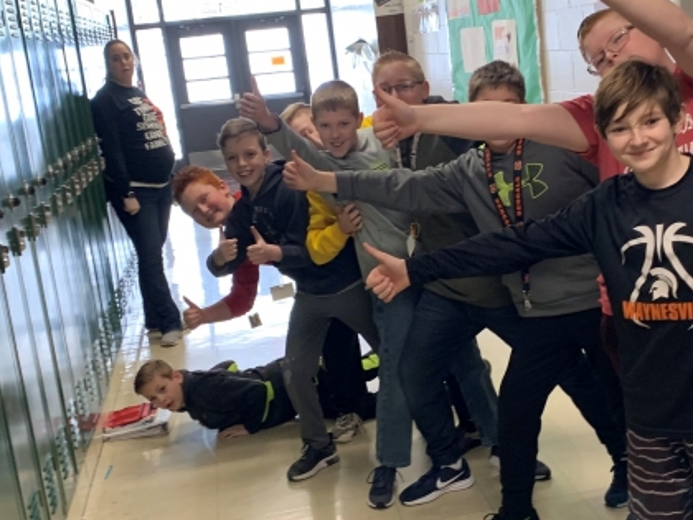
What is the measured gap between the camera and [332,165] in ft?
11.8

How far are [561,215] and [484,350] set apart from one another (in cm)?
313

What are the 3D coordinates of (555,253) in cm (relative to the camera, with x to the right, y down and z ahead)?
(46, -1, 238)

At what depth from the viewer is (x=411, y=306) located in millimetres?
3580

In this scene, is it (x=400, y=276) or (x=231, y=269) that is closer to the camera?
(x=400, y=276)

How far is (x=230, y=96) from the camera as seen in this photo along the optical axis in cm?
1704

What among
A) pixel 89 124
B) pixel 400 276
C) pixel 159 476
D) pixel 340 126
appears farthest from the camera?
pixel 89 124

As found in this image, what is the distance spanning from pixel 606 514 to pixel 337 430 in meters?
1.32

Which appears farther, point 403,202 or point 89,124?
point 89,124

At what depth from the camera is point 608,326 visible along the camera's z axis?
9.01 feet

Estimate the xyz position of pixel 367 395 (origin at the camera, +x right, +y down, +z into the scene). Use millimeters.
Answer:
(87, 550, 4481)

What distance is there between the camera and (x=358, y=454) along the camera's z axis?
4142 mm

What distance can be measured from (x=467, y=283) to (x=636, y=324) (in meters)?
1.03

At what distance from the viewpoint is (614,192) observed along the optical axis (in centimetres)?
223

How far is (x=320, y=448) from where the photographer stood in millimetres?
4025

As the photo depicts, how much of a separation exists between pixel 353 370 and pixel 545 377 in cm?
156

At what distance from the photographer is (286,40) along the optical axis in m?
16.9

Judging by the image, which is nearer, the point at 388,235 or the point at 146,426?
the point at 388,235

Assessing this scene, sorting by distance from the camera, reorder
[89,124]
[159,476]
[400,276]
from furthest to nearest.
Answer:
[89,124] > [159,476] > [400,276]

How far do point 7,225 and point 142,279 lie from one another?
2839mm

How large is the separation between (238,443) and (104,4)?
870cm

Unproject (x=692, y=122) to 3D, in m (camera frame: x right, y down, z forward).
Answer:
(0.76, -0.30, 2.38)

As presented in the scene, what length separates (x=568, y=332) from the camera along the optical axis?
2.90 meters
